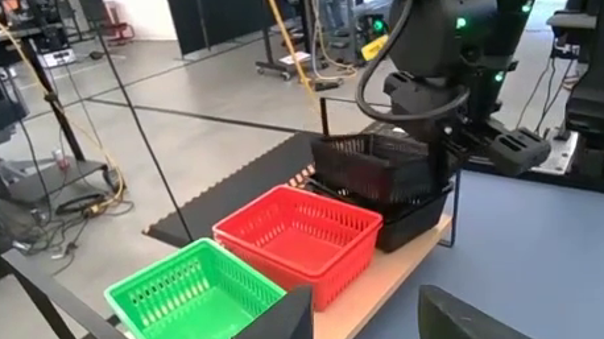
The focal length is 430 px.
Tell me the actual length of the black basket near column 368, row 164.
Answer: 13.8cm
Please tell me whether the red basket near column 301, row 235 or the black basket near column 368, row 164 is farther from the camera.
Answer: the red basket
